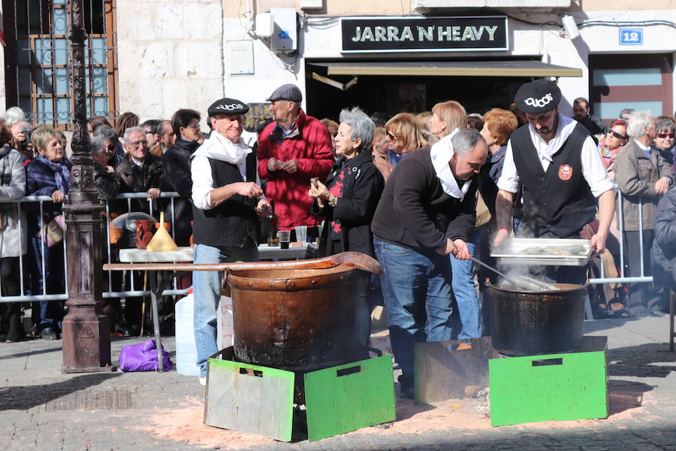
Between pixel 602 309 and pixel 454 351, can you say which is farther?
pixel 602 309

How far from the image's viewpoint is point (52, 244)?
14.2 m

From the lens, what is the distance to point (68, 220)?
1197cm

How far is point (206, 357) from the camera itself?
36.8 ft

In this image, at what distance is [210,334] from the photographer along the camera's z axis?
11.2 m

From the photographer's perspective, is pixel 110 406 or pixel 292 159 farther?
pixel 292 159

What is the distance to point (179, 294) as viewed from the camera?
14.2 metres

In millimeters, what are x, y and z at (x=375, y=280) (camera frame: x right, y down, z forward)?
(290, 421, 11774)

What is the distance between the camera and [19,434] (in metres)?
9.31

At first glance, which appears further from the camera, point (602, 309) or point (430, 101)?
point (430, 101)

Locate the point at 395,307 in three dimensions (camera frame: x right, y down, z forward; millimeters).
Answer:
(390, 558, 10472)

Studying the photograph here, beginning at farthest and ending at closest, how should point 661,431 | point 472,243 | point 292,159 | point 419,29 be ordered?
point 419,29 > point 292,159 > point 472,243 > point 661,431

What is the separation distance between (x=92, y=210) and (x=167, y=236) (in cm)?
61

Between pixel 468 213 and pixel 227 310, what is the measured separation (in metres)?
2.03

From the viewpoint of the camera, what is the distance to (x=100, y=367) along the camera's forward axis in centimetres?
1191

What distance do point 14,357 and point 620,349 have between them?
5071 millimetres

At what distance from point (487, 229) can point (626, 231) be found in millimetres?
4368

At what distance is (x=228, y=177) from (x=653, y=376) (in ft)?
11.3

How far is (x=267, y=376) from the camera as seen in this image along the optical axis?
897 cm

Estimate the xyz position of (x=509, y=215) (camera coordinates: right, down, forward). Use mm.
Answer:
(1188, -70, 10677)

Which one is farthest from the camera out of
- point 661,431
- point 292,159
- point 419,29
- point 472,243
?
point 419,29

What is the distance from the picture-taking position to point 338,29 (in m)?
22.1

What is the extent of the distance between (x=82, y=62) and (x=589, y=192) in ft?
13.9
